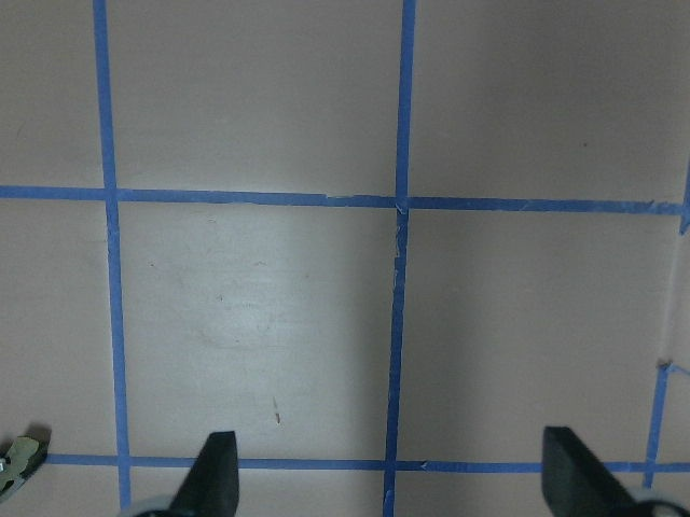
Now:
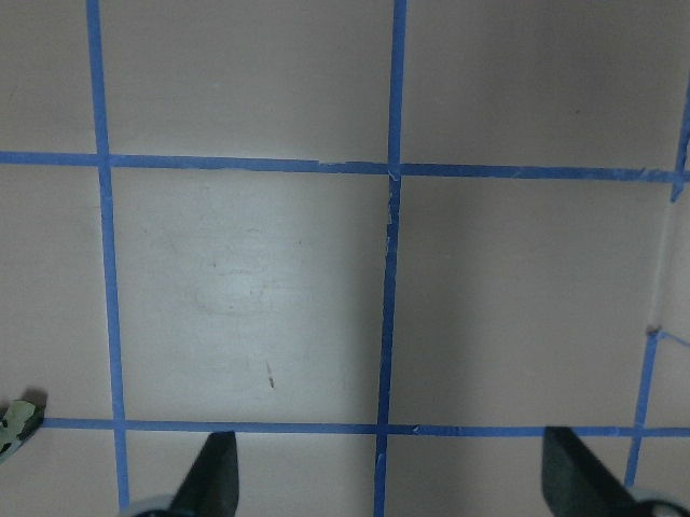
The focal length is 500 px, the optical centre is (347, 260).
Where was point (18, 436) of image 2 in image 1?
[22, 474]
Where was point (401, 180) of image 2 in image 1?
[409, 213]
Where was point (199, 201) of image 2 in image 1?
[207, 236]
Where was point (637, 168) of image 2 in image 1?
[646, 201]
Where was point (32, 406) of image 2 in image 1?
[36, 442]
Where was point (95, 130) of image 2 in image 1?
[103, 165]
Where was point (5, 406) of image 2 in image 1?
[9, 442]
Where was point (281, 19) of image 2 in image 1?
[289, 56]
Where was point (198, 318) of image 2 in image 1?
[204, 352]
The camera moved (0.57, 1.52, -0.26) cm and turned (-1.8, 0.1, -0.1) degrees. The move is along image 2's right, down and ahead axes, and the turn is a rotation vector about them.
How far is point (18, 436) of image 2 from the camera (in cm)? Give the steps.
In image 1: (22, 474)
Lens distortion: small
With the camera's turn undone = (22, 474) rotated by (1.8, -0.1, 0.1) degrees = (25, 455)
Disparity in y = 455 - 436 = 19 px
Pixels from centre = 455 - 260 = 195 px
Depth = (focal length * move down - pixels from centre * move ahead) / disparity = (500 * 1.52 - 195 * (-0.26)) / 19 = (760 - (-50.7)) / 19 = 810.7 / 19 = 42.7 cm
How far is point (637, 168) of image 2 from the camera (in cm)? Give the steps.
In image 1: (646, 201)
Lens distortion: small
With the camera's turn undone = (646, 201) rotated by (1.8, -0.1, 0.1) degrees = (646, 186)
Disparity in y = 186 - 168 = 18 px
Pixels from centre = 186 - 260 = -74 px
Depth = (focal length * move down - pixels from centre * move ahead) / disparity = (500 * 1.52 - (-74) * (-0.26)) / 18 = (760 - 19.24) / 18 = 740.76 / 18 = 41.2 cm
